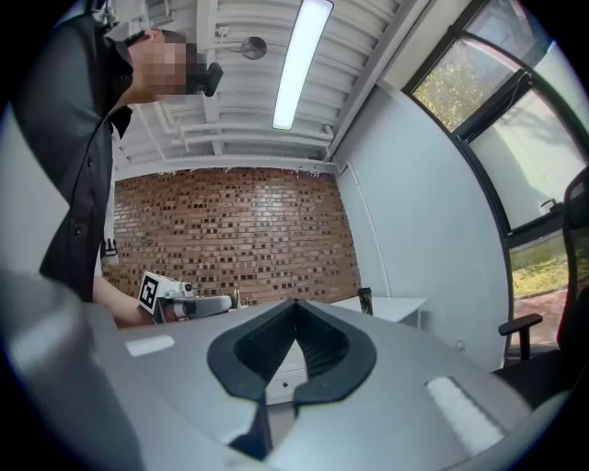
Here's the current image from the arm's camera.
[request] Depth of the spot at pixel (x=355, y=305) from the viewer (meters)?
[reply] 1.085 meters
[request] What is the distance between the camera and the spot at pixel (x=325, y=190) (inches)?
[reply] 71.9 inches
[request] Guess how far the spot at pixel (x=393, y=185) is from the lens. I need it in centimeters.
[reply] 104.8 centimeters
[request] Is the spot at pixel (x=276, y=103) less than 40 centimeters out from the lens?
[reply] No
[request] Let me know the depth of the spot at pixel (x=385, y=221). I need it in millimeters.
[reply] 1176 millimeters
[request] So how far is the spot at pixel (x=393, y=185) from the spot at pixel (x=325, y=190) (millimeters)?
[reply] 918 millimeters
